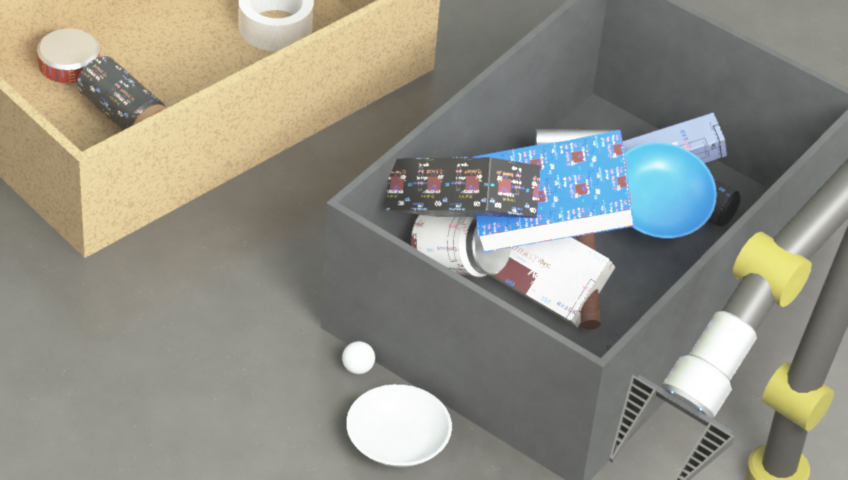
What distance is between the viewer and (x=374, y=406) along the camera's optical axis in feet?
9.379

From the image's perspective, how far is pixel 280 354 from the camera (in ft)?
9.606

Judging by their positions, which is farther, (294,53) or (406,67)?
(406,67)

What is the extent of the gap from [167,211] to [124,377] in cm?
28.9

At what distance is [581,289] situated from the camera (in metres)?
2.959

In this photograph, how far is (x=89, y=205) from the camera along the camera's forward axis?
2966mm

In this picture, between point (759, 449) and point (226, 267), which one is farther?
point (226, 267)

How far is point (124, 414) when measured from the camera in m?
2.844

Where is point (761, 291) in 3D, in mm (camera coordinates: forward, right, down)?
(2453, 351, 53)

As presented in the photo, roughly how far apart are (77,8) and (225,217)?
0.448 metres

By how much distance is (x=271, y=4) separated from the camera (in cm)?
337.8

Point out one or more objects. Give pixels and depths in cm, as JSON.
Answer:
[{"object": "bowl", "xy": [399, 425], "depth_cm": 285.4}]

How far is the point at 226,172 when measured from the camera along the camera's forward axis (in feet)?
10.256

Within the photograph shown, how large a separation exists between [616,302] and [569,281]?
0.089 metres

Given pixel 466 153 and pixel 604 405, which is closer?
pixel 604 405

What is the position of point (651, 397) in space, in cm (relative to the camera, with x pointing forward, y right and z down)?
(243.4, 23.4, 16.2)

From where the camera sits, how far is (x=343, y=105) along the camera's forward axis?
10.571 feet

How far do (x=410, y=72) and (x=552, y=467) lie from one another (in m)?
0.710
